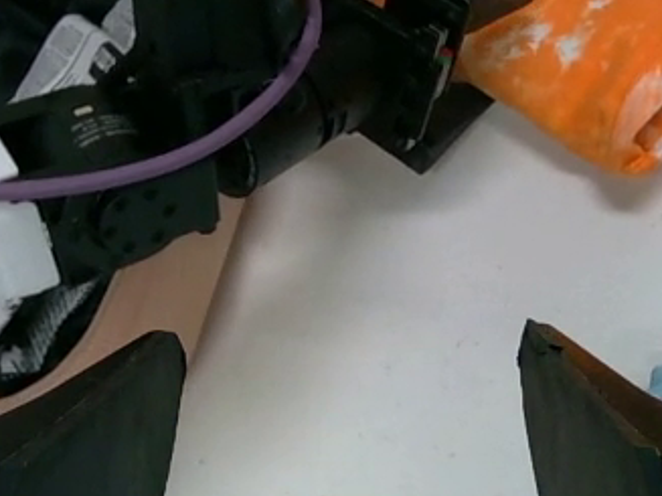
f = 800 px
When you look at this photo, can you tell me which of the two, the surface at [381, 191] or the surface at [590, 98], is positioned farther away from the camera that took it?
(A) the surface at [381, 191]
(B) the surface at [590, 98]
(A)
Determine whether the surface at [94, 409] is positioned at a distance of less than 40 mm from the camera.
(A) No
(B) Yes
(A)
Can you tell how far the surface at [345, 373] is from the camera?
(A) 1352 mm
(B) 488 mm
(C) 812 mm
(B)
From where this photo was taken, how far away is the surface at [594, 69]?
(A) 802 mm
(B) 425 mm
(B)
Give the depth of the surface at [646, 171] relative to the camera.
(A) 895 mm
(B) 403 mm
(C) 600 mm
(B)
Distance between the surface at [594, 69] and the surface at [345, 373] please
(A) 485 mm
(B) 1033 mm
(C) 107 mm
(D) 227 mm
(D)
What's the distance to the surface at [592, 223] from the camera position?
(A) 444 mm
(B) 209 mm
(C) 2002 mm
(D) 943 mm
(A)
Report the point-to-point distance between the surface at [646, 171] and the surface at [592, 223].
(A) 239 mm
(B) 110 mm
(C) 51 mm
(C)
